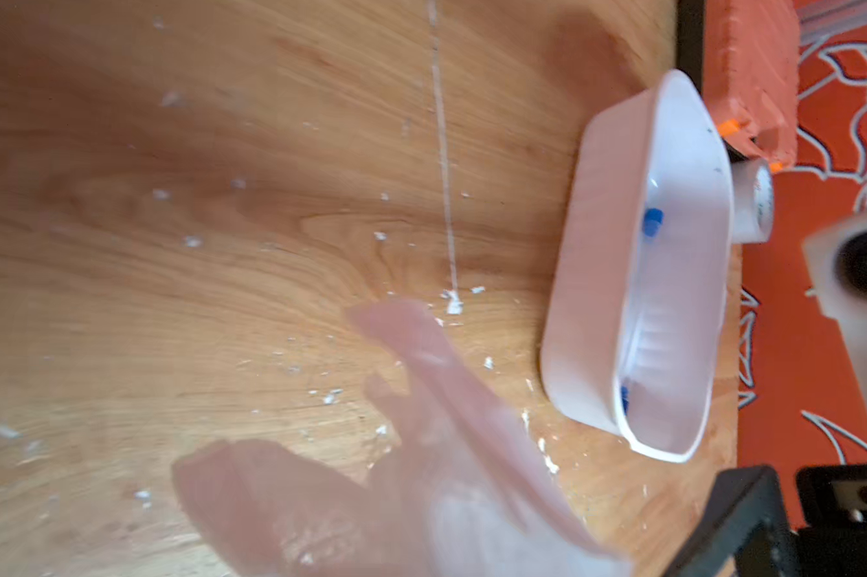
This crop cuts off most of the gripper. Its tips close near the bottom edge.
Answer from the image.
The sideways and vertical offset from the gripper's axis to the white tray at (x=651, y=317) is 0.16m to the right and 0.09m down.
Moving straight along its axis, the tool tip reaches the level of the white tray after 0.29m.
